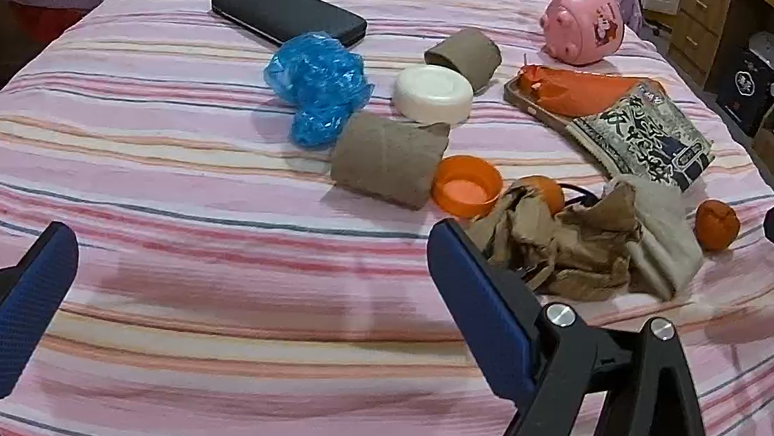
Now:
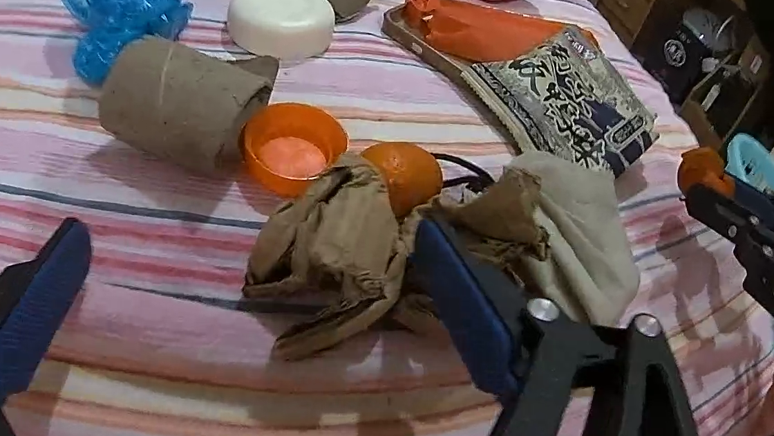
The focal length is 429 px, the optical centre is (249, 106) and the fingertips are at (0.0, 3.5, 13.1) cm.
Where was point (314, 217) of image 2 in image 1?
[505, 219]
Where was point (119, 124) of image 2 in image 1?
[348, 176]
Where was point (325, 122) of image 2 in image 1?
[484, 167]
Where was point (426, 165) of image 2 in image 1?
[555, 189]
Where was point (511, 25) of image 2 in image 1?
[598, 84]
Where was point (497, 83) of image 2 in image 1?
[592, 131]
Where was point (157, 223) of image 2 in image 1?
[385, 241]
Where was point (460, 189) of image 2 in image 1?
[577, 205]
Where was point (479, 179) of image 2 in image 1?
[588, 198]
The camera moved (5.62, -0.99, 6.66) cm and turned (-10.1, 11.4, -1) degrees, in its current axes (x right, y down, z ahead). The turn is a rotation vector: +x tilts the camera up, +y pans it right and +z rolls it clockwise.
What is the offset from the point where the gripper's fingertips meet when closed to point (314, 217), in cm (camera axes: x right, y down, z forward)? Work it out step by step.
In image 1: (505, 219)
Lens distortion: too large to triangulate
Estimated depth ≈ 10.8 cm
Right of the camera = (x - centre x) × depth / focal length = (314 - 249) × 10.8 / 429 = 1.6 cm
Down from the camera = (y - centre y) × depth / focal length = (217 - 106) × 10.8 / 429 = 2.8 cm
Offset = (right, down, depth) - fingertips = (1.6, 2.8, 10.8) - (0.0, 3.5, 13.1) = (1.6, -0.7, -2.3) cm
Between the fingers? maybe
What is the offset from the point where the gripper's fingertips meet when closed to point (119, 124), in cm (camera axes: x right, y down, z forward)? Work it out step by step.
In image 1: (348, 176)
Lens distortion: small
Without the rotation = (348, 176) rotated by (10.1, -11.4, 1) degrees = (260, 100)
Shift in x = 260 - 119 = 141 px
Pixels from centre = 260 - 249 = 11 px
Depth = (focal length × move right - pixels from centre × move ahead) / shift = (429 × 5.62 - 11 × 6.66) / 141 = (2410.98 - 73.26) / 141 = 2337.72 / 141 = 16.6 cm
Right of the camera ≈ -5.2 cm
Down from the camera ≈ 0.7 cm
Offset = (right, down, depth) - fingertips = (-5.2, 0.7, 16.6) - (0.0, 3.5, 13.1) = (-5.2, -2.8, 3.5) cm
Between the fingers? no
